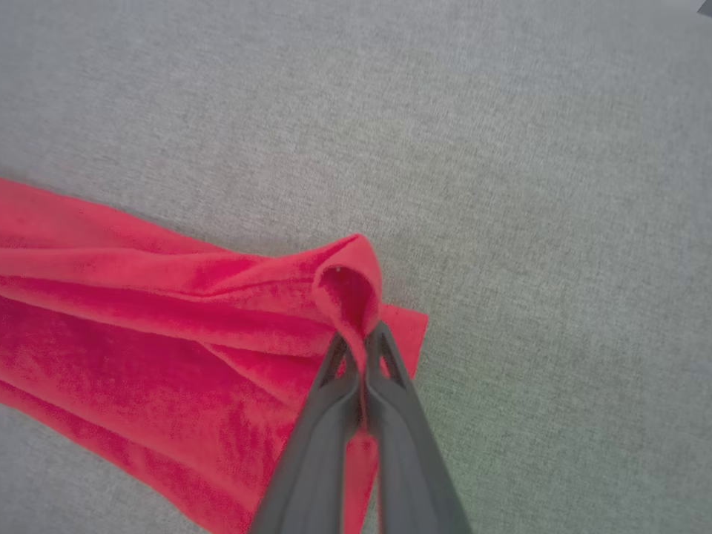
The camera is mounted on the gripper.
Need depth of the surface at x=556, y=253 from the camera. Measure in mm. Roughly 173 mm from the viewpoint.
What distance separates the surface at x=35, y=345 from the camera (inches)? It's roughly 6.5 in from the lens.
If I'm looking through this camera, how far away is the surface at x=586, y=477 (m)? Approximately 0.150 m.
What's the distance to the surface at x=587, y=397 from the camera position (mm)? Around 157 mm.
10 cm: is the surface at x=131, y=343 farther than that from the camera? yes
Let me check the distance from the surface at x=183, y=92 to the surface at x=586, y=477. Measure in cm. That's roughly 27.4 cm.
